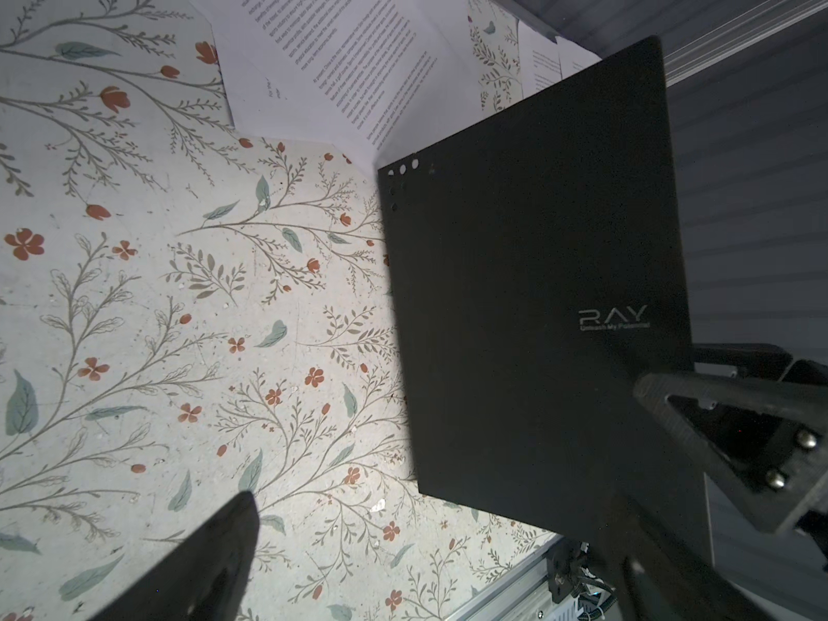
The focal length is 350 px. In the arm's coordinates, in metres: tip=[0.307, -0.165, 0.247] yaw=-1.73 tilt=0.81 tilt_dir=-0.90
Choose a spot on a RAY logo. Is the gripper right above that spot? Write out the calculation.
RAY logo: pixel (614, 319)
Spot straight below the gripper: (257, 403)
Offset right in the image ≈ 0.170 m
Offset up in the image ≈ 0.059 m
Image right, in the arm's axes = (cos(yaw), sin(yaw)) = (cos(-1.73), sin(-1.73)) = (-0.159, -0.987)
Image up, in the arm's axes = (-sin(yaw), cos(yaw)) = (0.987, -0.159)
Move = offset right × image right + offset up × image up = 0.170 × (-0.159, -0.987) + 0.059 × (0.987, -0.159) = (0.031, -0.177) m
Goal = tip + move = (0.307, -0.165) + (0.031, -0.177) = (0.338, -0.342) m
Length of the move = √(0.031² + (-0.177)²) = 0.180 m
Lined up (within 0.02 m)? 0.180 ≥ 0.02, so no
